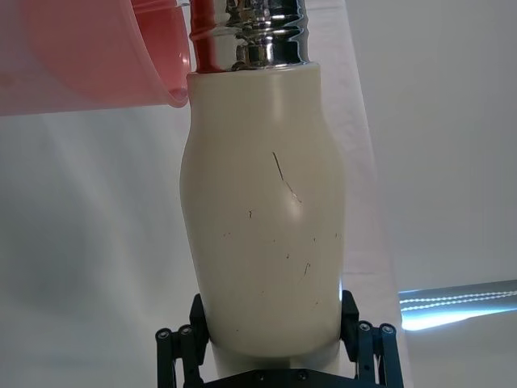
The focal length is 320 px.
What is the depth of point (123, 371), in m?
0.201
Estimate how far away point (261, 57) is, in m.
0.097
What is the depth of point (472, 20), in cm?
66.4
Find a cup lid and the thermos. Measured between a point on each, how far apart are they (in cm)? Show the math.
Cup lid: at (90, 57), depth ≈ 8.8 cm
Thermos: at (265, 218), depth ≈ 10.7 cm
Gap across the image ≈ 6.7 cm
Depth gap = 10.7 − 8.8 = 1.9 cm
Straight-line distance = √(gap across the image² + depth gap²) = √(6.7² + 1.9²) = 7.0 cm
